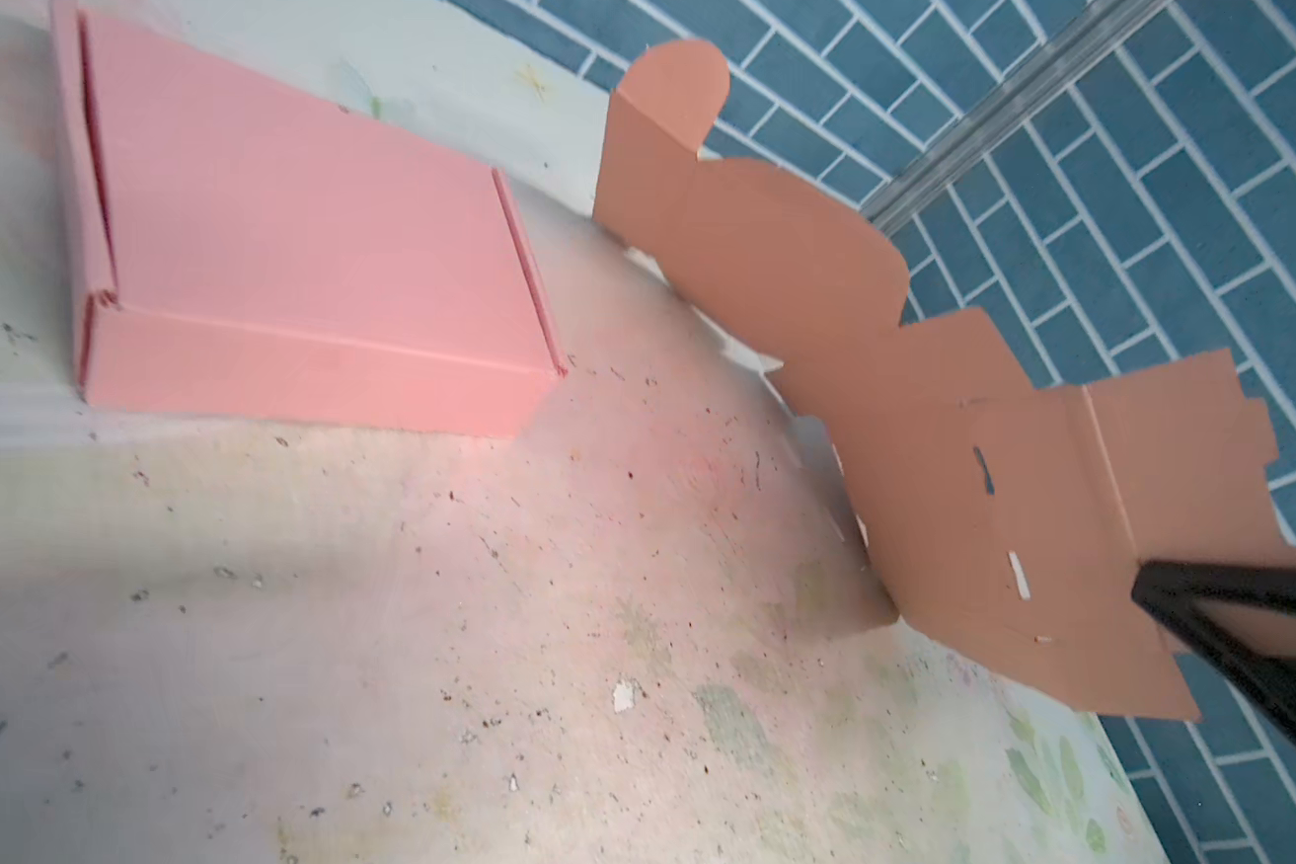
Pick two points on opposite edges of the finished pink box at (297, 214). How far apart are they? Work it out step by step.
True span ≈ 15.7 cm
Edges: (64, 198), (523, 231)
Span in pixels = √((523 − 64)² + (231 − 198)²) = 460 px
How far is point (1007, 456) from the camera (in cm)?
27.3
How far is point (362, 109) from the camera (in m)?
0.321
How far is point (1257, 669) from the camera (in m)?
0.214
